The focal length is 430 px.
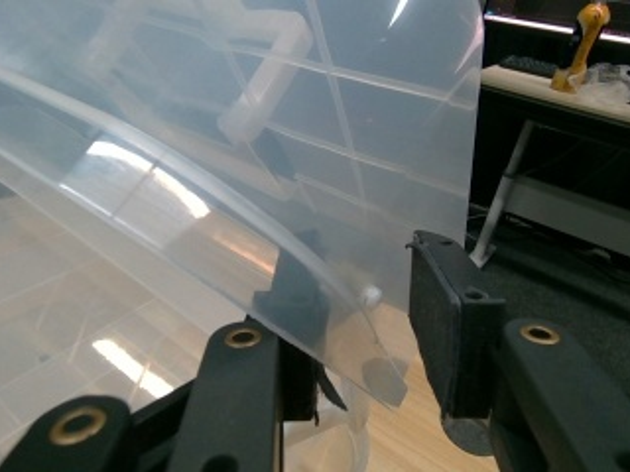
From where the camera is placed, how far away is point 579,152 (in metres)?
1.50

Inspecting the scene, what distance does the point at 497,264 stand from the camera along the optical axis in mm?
1621

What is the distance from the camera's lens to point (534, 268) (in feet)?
5.34

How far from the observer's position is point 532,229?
1.79m

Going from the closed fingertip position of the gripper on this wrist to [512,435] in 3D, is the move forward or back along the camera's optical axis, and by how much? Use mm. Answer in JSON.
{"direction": "back", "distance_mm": 43}

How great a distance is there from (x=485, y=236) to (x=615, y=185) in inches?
19.60

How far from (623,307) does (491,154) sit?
2.471ft

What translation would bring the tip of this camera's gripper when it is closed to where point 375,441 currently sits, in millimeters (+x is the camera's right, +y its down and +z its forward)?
(30, 139, 191)

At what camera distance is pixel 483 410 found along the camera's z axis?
7.7cm

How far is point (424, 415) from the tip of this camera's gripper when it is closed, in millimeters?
259

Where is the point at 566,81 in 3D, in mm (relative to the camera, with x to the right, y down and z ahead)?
(578, -356, 955)

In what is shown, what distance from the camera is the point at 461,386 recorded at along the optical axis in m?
0.08

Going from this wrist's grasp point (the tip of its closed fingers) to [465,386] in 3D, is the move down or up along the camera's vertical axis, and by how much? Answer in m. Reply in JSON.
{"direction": "down", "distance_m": 0.019}

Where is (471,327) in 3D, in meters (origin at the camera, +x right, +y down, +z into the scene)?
(0.028, 0.016, 0.074)

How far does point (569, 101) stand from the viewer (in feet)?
2.97

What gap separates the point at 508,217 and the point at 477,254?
0.36 meters

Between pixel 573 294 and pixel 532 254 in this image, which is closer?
pixel 573 294

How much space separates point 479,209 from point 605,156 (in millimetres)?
540

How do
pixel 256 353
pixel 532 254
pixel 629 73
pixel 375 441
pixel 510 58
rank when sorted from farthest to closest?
1. pixel 532 254
2. pixel 510 58
3. pixel 629 73
4. pixel 375 441
5. pixel 256 353

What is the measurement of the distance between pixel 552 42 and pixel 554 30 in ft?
0.20

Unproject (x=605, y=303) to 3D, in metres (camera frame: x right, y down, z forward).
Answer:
(1.045, 0.244, 1.486)

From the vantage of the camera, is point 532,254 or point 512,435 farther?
point 532,254

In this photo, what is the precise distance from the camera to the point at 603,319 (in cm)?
141.1

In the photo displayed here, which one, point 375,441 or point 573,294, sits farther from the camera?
point 573,294

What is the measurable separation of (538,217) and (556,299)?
307 mm

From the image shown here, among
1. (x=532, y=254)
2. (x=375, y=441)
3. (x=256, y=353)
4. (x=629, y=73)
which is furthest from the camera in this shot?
(x=532, y=254)

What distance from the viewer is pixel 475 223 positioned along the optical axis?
1.80 m
